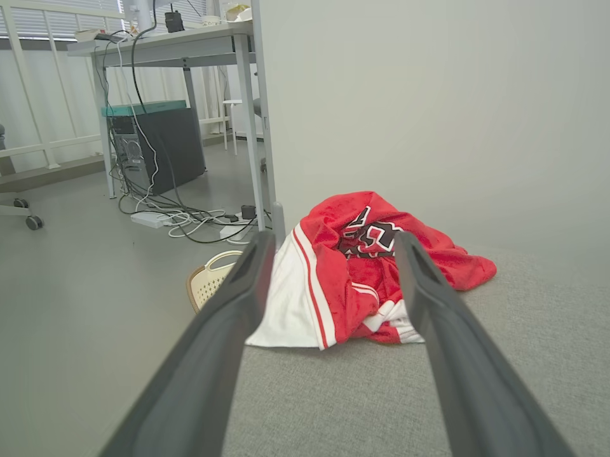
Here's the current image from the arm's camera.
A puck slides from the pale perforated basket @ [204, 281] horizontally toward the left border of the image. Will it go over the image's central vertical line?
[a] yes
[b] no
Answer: b
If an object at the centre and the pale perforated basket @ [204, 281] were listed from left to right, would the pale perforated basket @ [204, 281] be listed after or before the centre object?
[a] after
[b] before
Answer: b
